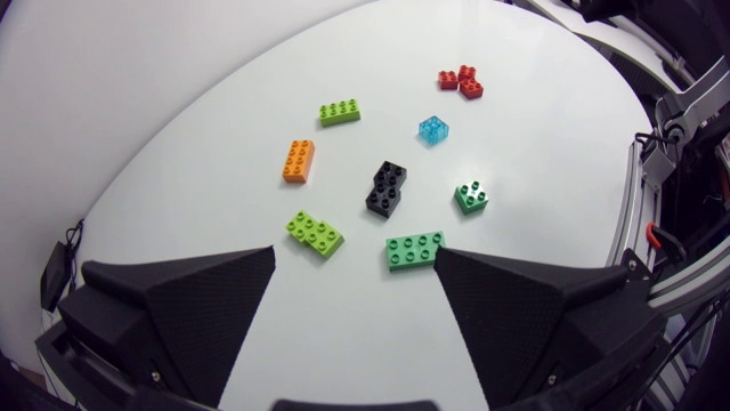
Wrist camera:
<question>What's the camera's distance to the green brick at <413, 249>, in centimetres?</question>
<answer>26.3 cm.</answer>
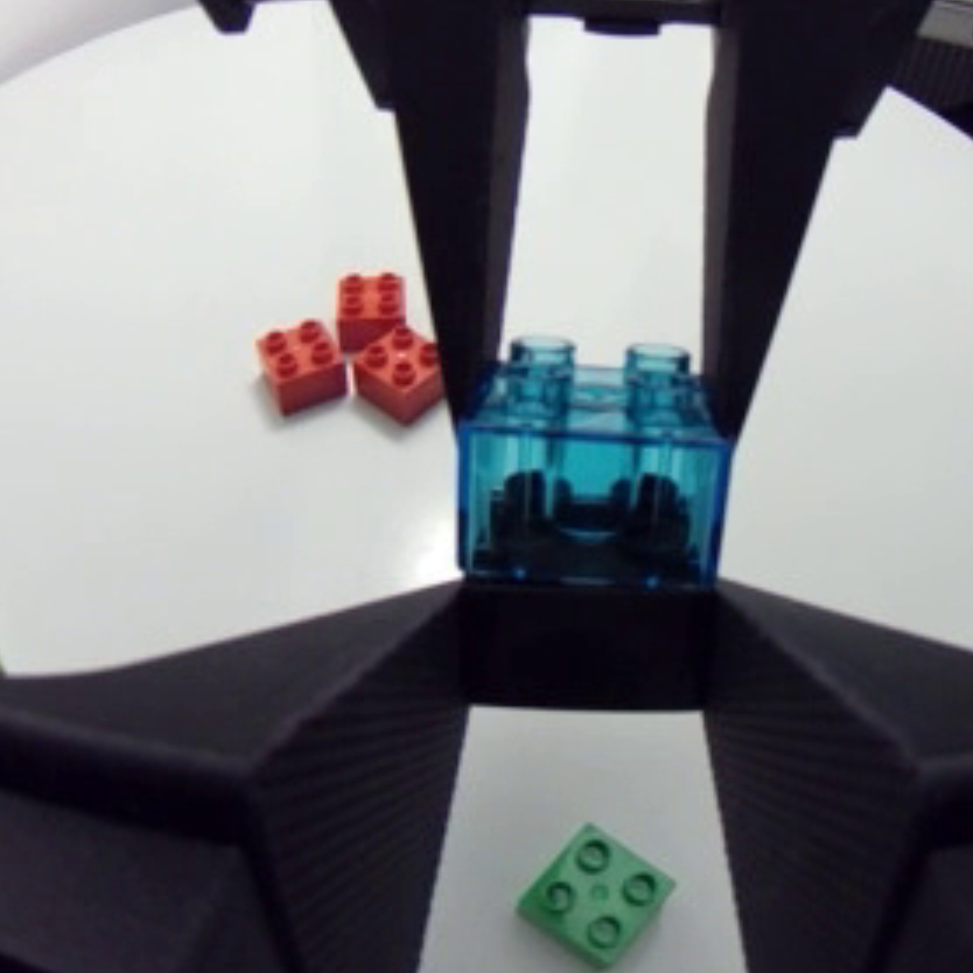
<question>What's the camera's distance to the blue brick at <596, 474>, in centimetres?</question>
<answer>9.5 cm.</answer>
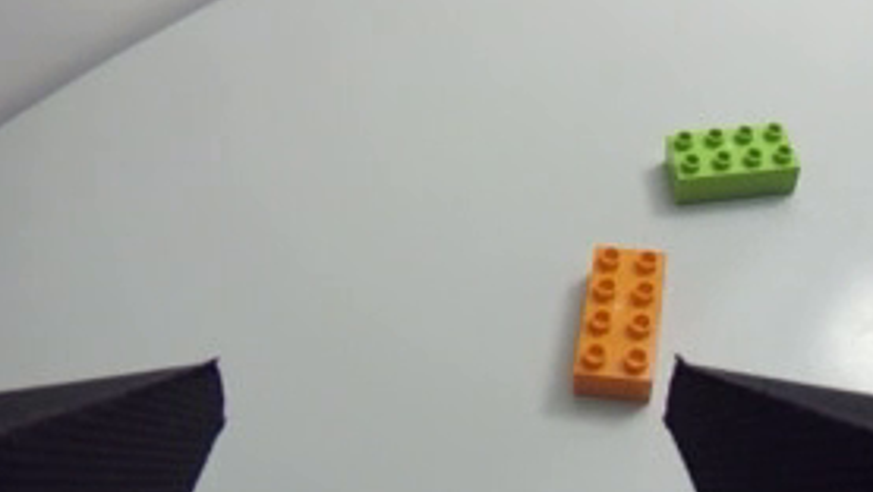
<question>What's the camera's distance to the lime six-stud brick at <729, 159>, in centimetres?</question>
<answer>32.1 cm.</answer>
